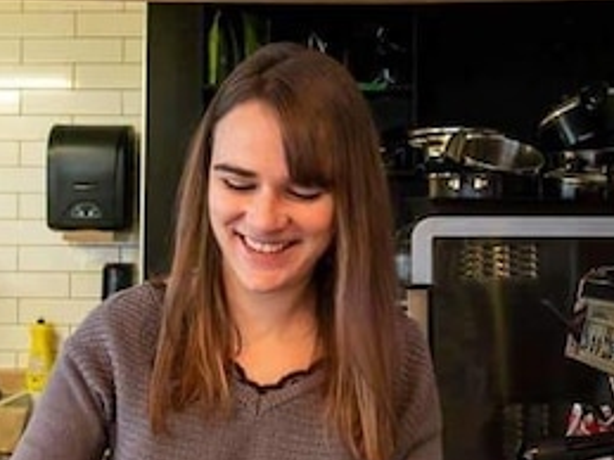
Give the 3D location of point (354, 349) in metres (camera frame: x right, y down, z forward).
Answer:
(0.05, 0.12, 1.03)

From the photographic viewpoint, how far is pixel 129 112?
13.5 feet

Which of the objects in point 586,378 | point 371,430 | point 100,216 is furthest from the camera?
point 100,216

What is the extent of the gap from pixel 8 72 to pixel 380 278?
339cm

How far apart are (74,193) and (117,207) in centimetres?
16

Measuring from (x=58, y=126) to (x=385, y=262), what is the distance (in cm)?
309

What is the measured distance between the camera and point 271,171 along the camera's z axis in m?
0.97

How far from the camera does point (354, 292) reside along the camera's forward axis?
1.03m

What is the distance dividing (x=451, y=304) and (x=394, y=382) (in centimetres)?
125

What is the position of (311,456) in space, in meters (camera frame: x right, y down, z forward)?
(0.00, 0.22, 1.01)

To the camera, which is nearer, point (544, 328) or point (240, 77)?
point (240, 77)

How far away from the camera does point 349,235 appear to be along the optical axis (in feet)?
3.32

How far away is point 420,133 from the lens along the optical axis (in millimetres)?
2787

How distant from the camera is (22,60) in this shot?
4.14m

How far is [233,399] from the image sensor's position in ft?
3.38

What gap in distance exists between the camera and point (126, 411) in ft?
3.37

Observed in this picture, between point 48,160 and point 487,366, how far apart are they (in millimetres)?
2133

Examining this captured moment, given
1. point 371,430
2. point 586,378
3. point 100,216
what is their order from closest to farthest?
1. point 371,430
2. point 586,378
3. point 100,216

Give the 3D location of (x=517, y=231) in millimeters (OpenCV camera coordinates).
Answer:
(460, 3, 2270)

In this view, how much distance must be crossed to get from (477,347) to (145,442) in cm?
138

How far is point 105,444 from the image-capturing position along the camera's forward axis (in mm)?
1047

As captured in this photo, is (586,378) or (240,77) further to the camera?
(586,378)

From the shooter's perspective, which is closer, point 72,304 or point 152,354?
point 152,354
